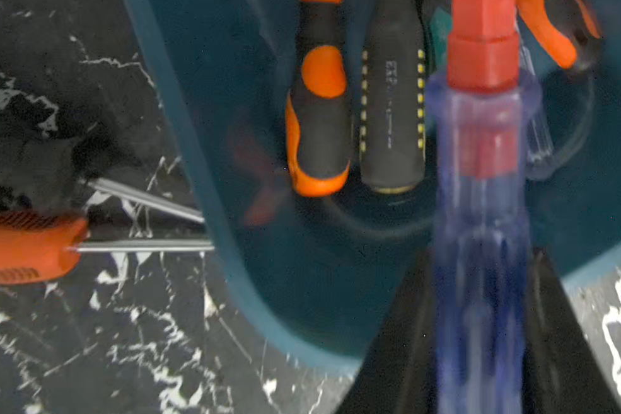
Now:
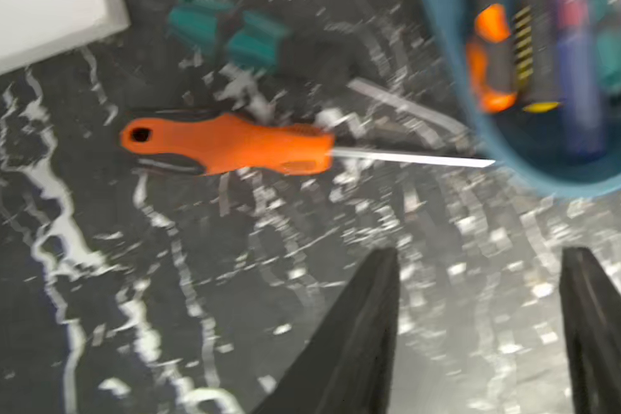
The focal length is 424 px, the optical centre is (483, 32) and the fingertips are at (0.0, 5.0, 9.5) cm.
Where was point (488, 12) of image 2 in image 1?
[318, 53]
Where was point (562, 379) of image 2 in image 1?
out of view
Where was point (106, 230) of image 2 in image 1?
out of view
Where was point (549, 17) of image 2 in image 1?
[406, 61]
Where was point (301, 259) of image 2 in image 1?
[38, 390]
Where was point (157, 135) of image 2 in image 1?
out of view
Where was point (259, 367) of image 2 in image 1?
out of view
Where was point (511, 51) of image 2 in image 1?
[347, 112]
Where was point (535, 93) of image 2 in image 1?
[373, 174]
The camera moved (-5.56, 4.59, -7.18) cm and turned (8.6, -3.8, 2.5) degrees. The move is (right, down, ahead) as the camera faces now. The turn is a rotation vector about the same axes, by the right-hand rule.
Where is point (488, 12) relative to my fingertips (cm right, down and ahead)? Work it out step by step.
In image 1: (318, 53)
Lens distortion: small
Without the rotation = (318, 53) rotated by (-8.6, 3.8, -2.5) degrees = (349, 123)
Disparity in x = 349 - 488 = -139 px
Pixels from centre = 349 - 483 = -134 px
Depth = (focal length * move right - pixels from centre * move ahead) / disparity = (424 * (-5.56) - (-134) * (-7.18)) / (-139) = (-2357.44 - 962.12) / (-139) = -3319.56 / (-139) = 23.9 cm
Right of the camera = (x - centre x) * depth / focal length = (488 - 483) * 23.9 / 424 = 0.3 cm
Down from the camera = (y - centre y) * depth / focal length = (12 - 32) * 23.9 / 424 = -1.1 cm
Offset = (right, down, depth) - fingertips = (0.3, -1.1, 23.9) - (0.0, 5.0, 9.5) = (0.3, -6.1, 14.4) cm
Between the fingers? no
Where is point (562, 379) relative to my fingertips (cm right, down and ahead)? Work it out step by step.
In image 1: out of view, so can't triangulate
Depth ≈ 22.5 cm
Right of the camera ≈ 4.2 cm
Down from the camera ≈ 17.3 cm
Offset = (right, down, depth) - fingertips = (4.2, 17.3, 22.5) - (0.0, 5.0, 9.5) = (4.2, 12.3, 13.0) cm
Between the fingers? no
